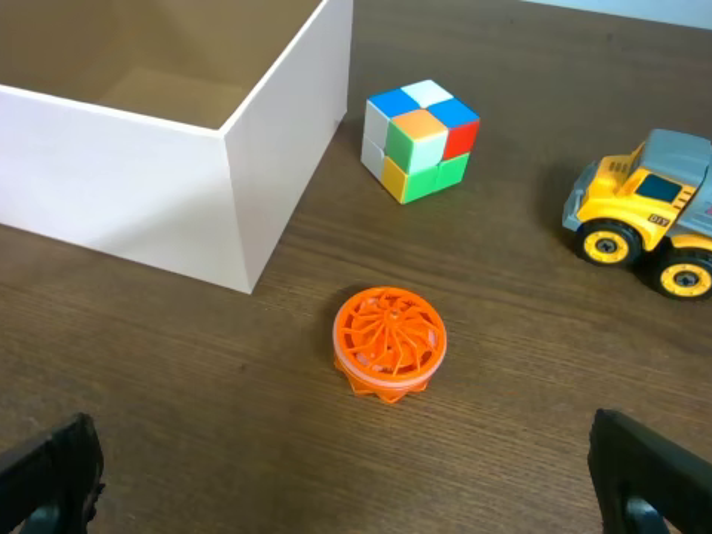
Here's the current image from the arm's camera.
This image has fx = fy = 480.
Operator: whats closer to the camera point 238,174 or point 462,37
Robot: point 238,174
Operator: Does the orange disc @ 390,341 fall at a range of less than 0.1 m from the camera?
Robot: nope
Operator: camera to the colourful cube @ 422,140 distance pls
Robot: 0.274 m
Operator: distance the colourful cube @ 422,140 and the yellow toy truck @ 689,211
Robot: 0.140 m
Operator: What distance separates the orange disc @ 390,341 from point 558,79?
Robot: 0.331 m
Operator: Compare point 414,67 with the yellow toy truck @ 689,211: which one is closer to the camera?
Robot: the yellow toy truck @ 689,211
